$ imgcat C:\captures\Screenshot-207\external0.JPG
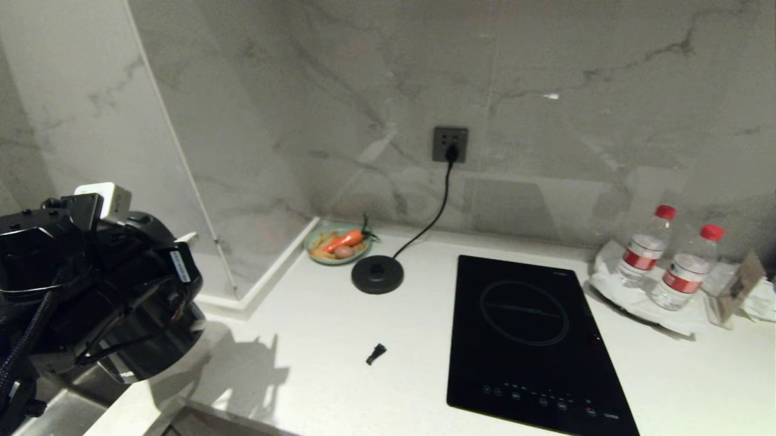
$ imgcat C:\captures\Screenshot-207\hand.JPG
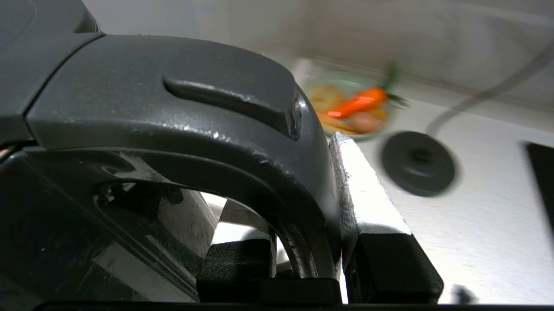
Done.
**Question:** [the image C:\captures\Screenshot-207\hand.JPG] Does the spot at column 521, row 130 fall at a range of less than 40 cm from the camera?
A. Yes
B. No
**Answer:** B

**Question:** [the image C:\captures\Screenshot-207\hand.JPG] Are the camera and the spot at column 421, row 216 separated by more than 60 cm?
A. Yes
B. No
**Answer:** B

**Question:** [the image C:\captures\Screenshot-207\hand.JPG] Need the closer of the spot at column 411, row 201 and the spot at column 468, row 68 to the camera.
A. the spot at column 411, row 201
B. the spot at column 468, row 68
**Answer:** A

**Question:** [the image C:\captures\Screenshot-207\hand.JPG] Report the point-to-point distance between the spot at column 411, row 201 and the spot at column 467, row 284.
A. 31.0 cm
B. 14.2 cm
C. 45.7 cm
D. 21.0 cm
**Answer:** B

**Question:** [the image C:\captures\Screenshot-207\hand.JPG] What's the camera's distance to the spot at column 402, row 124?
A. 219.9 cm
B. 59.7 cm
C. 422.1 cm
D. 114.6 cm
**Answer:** B

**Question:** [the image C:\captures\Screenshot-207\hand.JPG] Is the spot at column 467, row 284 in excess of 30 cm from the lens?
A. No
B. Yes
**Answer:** B

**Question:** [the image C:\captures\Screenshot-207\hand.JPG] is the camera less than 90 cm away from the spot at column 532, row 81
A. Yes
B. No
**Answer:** A

